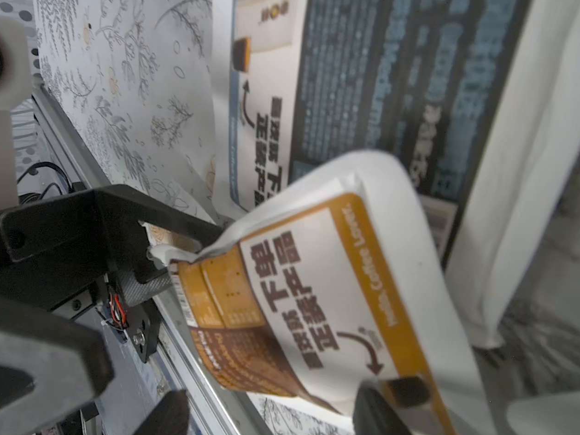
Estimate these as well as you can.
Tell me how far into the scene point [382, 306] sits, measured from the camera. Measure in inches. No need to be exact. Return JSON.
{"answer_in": 3}

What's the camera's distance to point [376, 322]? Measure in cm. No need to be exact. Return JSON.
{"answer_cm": 8}

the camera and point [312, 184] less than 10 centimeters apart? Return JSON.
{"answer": true}

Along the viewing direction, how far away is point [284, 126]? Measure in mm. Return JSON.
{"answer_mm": 107}

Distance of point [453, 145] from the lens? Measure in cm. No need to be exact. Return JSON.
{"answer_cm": 7}

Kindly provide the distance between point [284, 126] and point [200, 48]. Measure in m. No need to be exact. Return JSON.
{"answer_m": 0.08}

